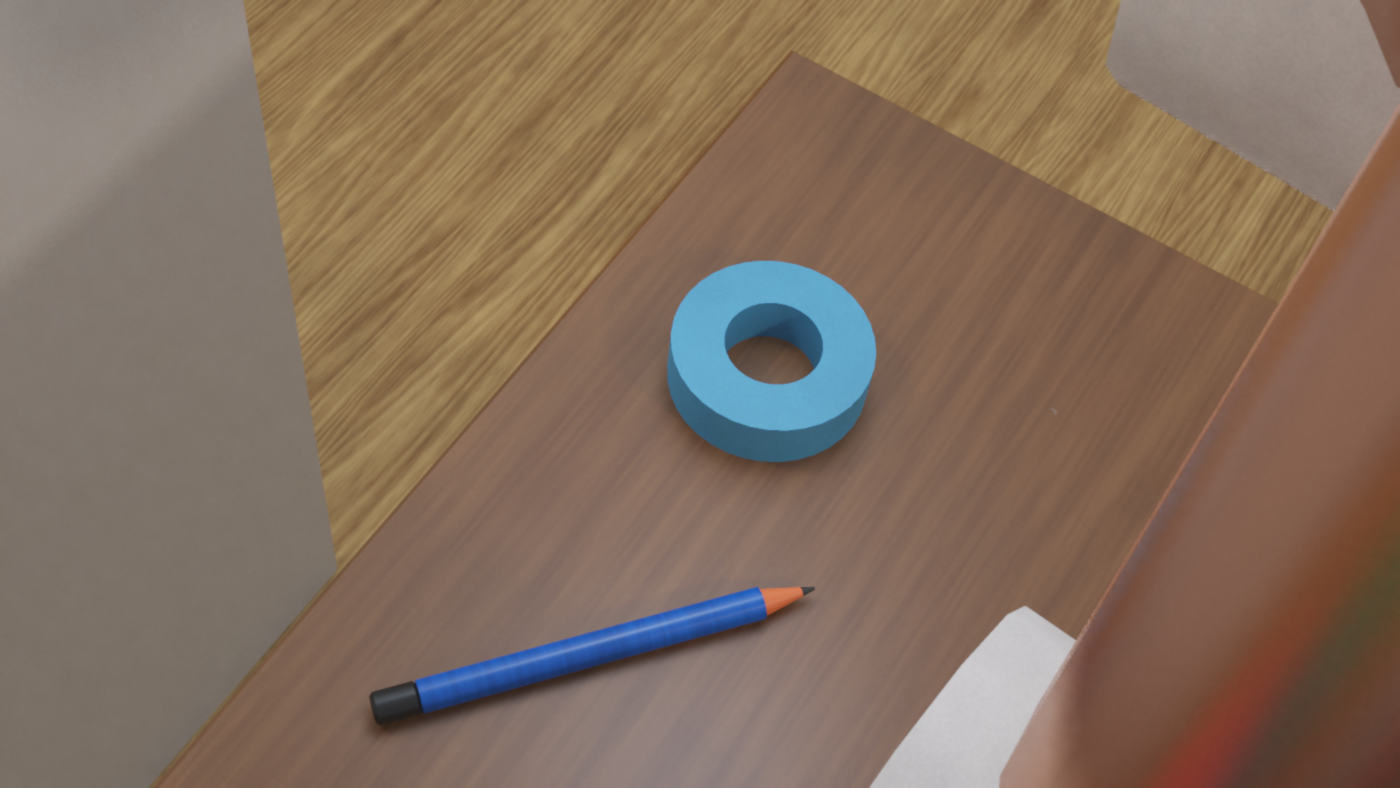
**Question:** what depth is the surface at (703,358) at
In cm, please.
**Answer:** 60.7cm

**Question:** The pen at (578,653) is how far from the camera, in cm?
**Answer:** 55.7cm

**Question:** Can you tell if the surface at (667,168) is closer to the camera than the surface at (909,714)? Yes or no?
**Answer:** no

